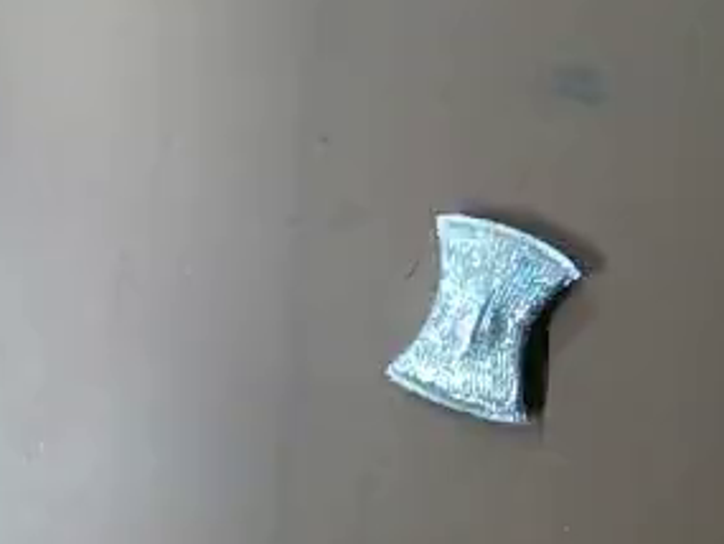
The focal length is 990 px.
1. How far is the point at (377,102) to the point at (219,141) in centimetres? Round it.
Roughly 11 cm.
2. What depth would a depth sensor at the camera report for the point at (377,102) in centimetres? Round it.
Roughly 64 cm.
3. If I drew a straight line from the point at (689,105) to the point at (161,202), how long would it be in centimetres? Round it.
Roughly 34 cm.
